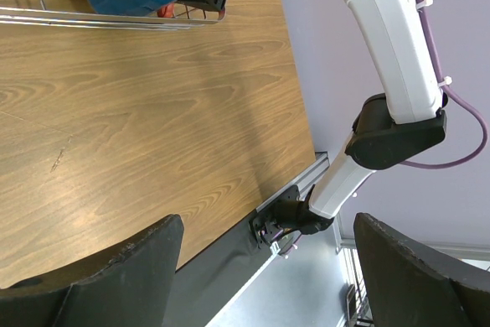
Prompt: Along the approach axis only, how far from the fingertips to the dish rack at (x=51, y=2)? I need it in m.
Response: To be level with the dish rack at (x=51, y=2), the gripper must still advance 0.333m.

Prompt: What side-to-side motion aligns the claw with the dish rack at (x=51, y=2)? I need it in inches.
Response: Laterally, the dish rack at (x=51, y=2) lies away from the gripper tips by 10.3in to the left.

